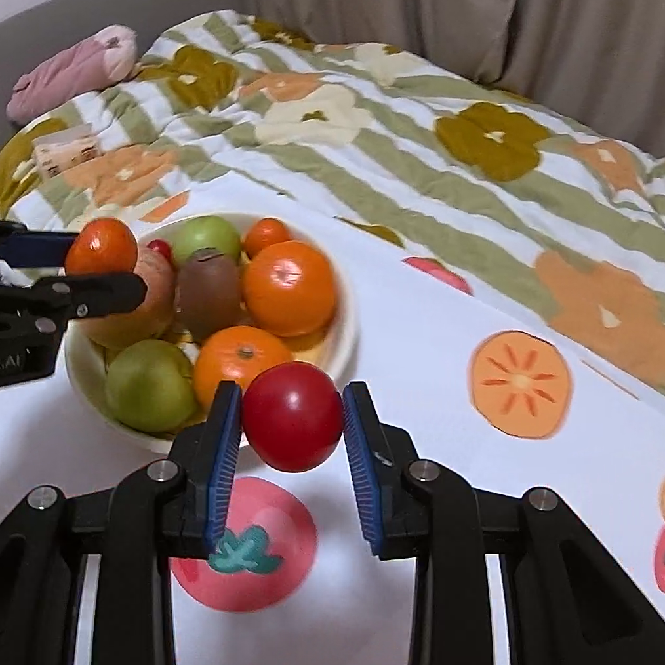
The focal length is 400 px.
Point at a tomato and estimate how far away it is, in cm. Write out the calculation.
Pixel: (292, 404)
Edge pixels: (248, 440), (339, 394)
Size in pixels = √((339 − 248)² + (440 − 394)²) = 102 px
True size ≈ 2.9 cm
Distance from the camera = focal length × true size / size in pixels = 400 × 2.9 / 102 = 11.4 cm
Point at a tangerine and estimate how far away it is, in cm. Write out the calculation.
Pixel: (288, 285)
Edge pixels: (280, 243), (299, 336)
Size in pixels = √((299 − 280)² + (336 − 243)²) = 95 px
True size ≈ 6.0 cm
Distance from the camera = focal length × true size / size in pixels = 400 × 6.0 / 95 = 25.3 cm
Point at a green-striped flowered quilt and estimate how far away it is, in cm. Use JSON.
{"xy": [602, 241], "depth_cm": 52.2}
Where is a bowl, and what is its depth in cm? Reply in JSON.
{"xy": [84, 359], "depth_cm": 24.8}
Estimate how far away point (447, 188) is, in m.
0.667
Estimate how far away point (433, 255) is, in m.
0.576
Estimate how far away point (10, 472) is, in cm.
21.1
